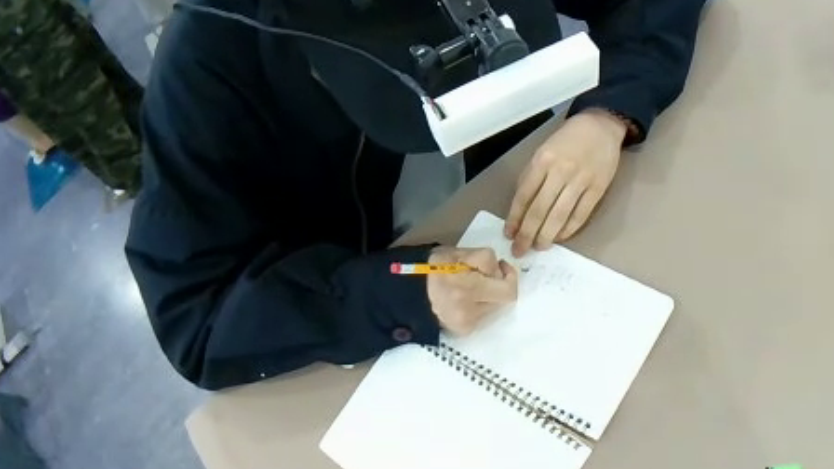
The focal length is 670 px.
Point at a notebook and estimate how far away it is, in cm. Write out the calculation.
Location: (475, 428)
Endpoints: (442, 344), (593, 449)
Size in pixels = √((593 - 442)² + (449 - 344)²) = 184 px
Actual size ≈ 16.4 cm
Depth = focal length · actual size / size in pixels = 670 · 16.4 / 184 = 59.7 cm
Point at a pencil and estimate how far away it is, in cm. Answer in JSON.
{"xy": [397, 268], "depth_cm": 55.7}
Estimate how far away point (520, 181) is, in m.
0.608
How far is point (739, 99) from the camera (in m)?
0.643
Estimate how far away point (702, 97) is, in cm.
65.1
